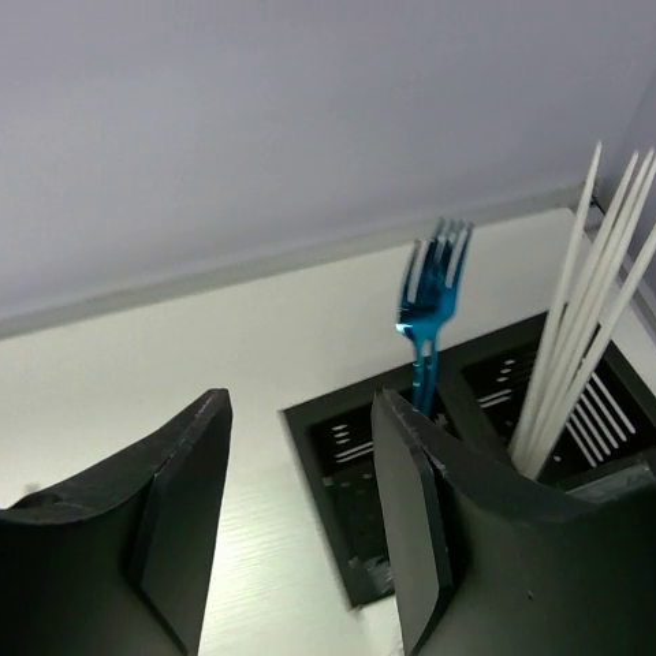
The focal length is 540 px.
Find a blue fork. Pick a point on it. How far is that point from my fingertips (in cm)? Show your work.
Where the fingertips would meet: pixel (298, 401), depth ≈ 14.9 cm
Blue fork: pixel (429, 308), depth ≈ 28.7 cm
Forward = object depth − fingertip depth = 28.7 − 14.9 = 13.8 cm
Right of the fingertips ≈ 7.0 cm
Down from the fingertips ≈ -3.0 cm
Straight-line distance = √(forward² + right² + down²) = √(13.8² + 7.0² + (-3.0)²) = 15.8 cm
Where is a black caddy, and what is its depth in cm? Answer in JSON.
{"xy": [336, 409], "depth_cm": 30.0}
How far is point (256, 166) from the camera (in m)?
0.45
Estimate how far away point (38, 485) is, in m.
0.44
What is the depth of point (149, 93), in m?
0.38
